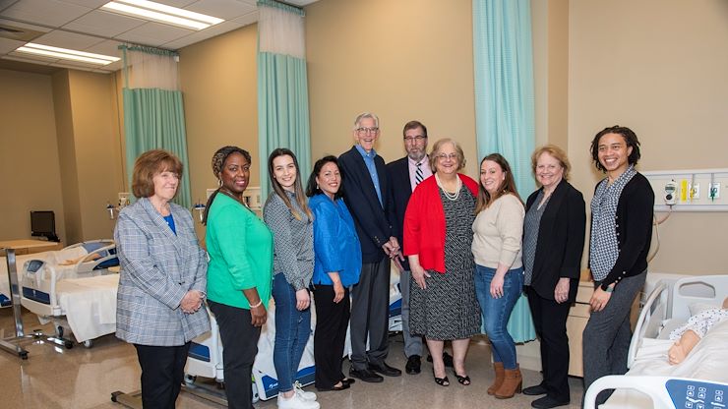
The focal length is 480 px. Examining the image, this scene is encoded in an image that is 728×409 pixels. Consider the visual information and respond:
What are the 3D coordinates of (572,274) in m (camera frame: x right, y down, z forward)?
(1.07, 0.36, 2.49)

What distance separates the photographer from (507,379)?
9.12 ft

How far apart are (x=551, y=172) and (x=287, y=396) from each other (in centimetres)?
188

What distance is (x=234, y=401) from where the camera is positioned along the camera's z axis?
236 cm

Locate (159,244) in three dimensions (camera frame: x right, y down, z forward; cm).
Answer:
(-86, 17, 203)

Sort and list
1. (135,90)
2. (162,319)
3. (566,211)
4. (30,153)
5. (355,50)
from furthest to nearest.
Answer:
(30,153)
(135,90)
(355,50)
(566,211)
(162,319)

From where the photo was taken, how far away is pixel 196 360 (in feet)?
9.54

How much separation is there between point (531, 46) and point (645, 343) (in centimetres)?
196

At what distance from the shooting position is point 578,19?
3264 mm

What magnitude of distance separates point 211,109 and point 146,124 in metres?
0.75

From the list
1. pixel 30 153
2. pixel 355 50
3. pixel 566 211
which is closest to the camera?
pixel 566 211

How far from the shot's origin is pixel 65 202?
7242mm

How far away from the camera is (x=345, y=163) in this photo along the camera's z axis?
3041mm

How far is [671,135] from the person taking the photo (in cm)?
297

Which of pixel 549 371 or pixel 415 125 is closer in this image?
pixel 549 371

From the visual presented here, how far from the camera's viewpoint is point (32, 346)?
4.12 m

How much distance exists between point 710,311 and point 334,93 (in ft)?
11.0

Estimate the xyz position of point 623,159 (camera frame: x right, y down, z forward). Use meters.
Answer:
(1.24, -0.21, 2.31)

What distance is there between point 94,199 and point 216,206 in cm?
576

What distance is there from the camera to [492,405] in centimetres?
269

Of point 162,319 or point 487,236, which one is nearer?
point 162,319

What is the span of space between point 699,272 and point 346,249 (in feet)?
7.02
